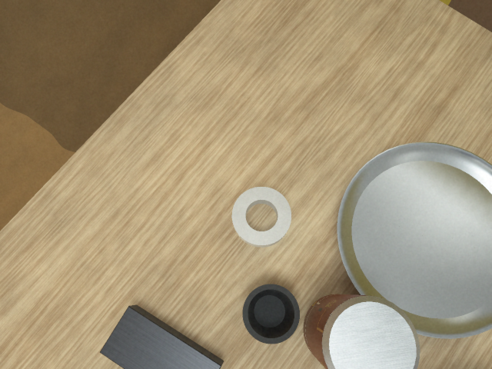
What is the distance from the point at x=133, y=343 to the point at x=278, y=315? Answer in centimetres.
14 centimetres
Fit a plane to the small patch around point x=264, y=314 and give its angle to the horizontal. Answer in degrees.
0 degrees
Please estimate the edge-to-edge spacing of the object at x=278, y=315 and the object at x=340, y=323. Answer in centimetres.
1 centimetre
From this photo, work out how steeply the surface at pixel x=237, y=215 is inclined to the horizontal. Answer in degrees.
0 degrees
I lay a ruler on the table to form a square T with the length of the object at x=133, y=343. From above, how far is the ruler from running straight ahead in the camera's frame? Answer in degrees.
30 degrees
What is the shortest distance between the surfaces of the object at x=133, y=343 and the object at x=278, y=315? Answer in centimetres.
4 centimetres
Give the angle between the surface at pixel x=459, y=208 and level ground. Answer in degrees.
0 degrees
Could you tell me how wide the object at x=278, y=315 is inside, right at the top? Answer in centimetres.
4 centimetres
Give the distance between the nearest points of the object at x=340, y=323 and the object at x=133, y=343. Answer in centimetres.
8 centimetres
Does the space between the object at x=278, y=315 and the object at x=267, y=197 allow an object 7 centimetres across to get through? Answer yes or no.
No
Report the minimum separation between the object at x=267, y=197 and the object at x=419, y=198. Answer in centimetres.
5 centimetres
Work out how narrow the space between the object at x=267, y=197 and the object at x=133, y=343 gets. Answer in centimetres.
11 centimetres
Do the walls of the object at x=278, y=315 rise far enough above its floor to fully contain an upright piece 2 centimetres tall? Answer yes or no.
Yes
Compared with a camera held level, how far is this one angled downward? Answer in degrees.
75 degrees
